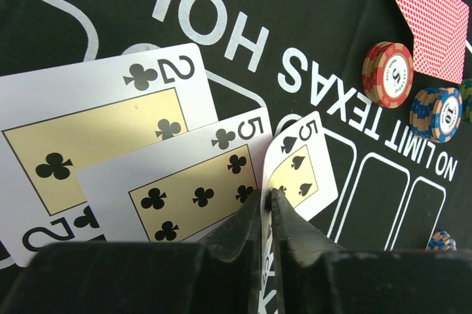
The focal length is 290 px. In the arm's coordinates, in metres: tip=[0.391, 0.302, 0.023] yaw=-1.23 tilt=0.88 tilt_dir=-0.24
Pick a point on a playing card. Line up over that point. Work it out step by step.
Playing card: pixel (166, 190)
Going straight down, the gripper lands at: (263, 211)
Offset right in the image ~ -0.048 m
Offset up in the image ~ 0.017 m
Image right, in the arm's axes = (cos(yaw), sin(yaw)) = (cos(-1.23), sin(-1.23)) = (0.334, -0.942)
Image up, in the arm's axes = (-sin(yaw), cos(yaw)) = (0.942, 0.334)
Move = offset right * image right + offset up * image up = -0.048 * (0.334, -0.942) + 0.017 * (0.942, 0.334) = (0.000, 0.051) m
Goal = tip + move = (0.391, 0.302) + (0.000, 0.051) = (0.391, 0.353) m
Distance to move = sqrt(0.000**2 + 0.051**2) = 0.051 m
Already lined up (within 0.02 m)? 0.051 >= 0.02, so no
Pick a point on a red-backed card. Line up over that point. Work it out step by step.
Red-backed card: pixel (436, 17)
Going straight down, the gripper lands at: (263, 211)
Offset right in the image ~ 0.138 m
Offset up in the image ~ 0.121 m
Image right, in the arm's axes = (cos(yaw), sin(yaw)) = (cos(-1.23), sin(-1.23)) = (0.334, -0.942)
Image up, in the arm's axes = (-sin(yaw), cos(yaw)) = (0.942, 0.334)
Move = offset right * image right + offset up * image up = 0.138 * (0.334, -0.942) + 0.121 * (0.942, 0.334) = (0.160, -0.090) m
Goal = tip + move = (0.391, 0.302) + (0.160, -0.090) = (0.551, 0.212) m
Distance to move = sqrt(0.160**2 + (-0.090)**2) = 0.184 m
Already lined up (within 0.02 m)? 0.184 >= 0.02, so no
